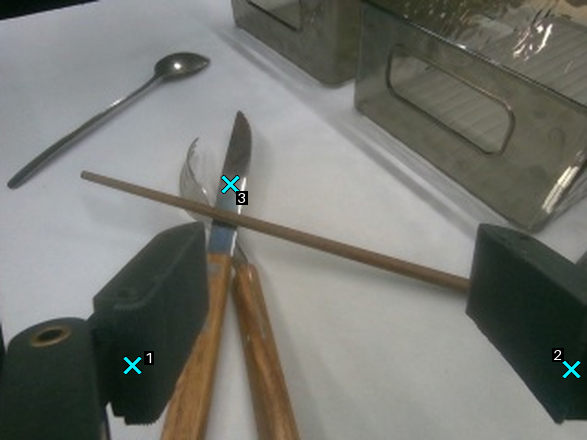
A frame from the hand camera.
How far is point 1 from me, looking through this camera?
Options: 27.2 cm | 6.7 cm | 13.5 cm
6.7 cm
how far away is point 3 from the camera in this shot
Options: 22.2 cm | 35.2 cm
22.2 cm
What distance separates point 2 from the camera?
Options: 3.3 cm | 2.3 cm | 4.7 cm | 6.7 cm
6.7 cm
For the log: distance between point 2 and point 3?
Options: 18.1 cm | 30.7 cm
18.1 cm
